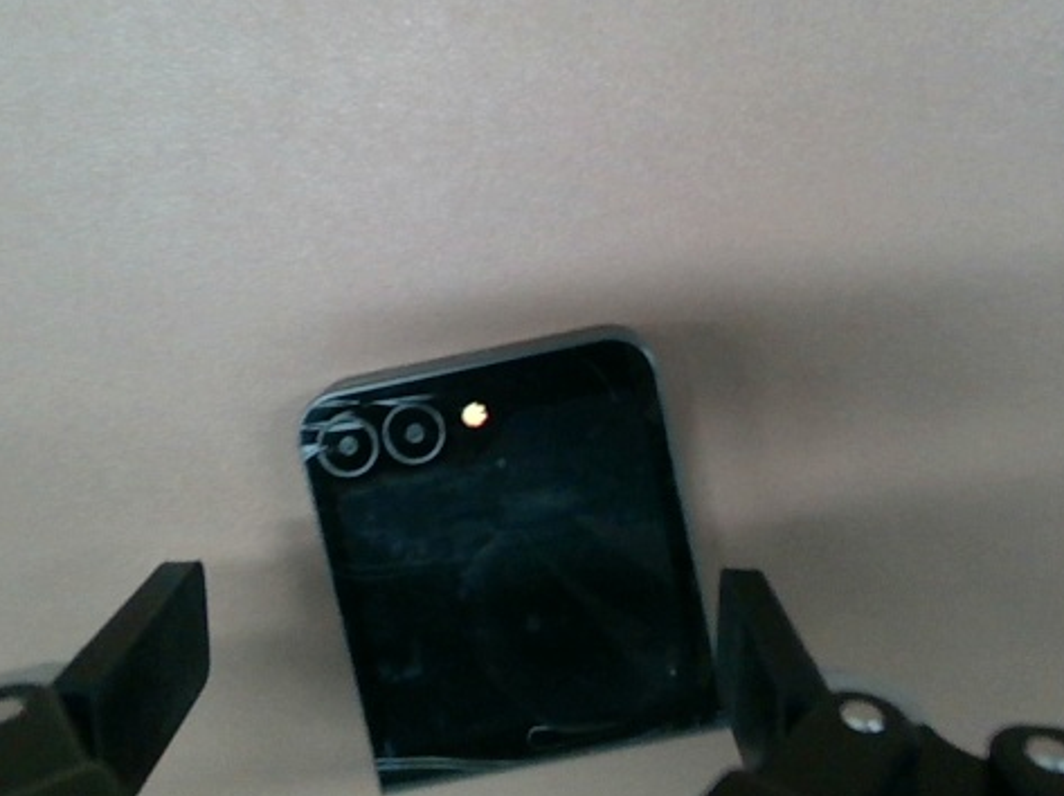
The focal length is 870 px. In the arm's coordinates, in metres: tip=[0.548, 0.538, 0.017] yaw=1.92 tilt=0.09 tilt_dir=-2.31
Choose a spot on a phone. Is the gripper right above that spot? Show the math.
Phone: at (505, 522)
Spot straight below the gripper: (473, 577)
Gap right in the image ≈ 0.006 m
Gap up in the image ≈ 0.012 m
Image right, in the arm's axes = (cos(yaw), sin(yaw)) = (cos(1.92), sin(1.92)) = (-0.342, 0.940)
Image up, in the arm's axes = (-sin(yaw), cos(yaw)) = (-0.940, -0.342)
Move = gap right × image right + gap up × image up = 0.006 × (-0.342, 0.940) + 0.012 × (-0.940, -0.342) = (-0.013, 0.002) m
New position = tip + move = (0.548, 0.538) + (-0.013, 0.002) = (0.535, 0.540) m
Distance to move = √((-0.013)² + 0.002²) = 0.013 m
Lined up (within 0.02 m)? 0.013 < 0.02, so yes
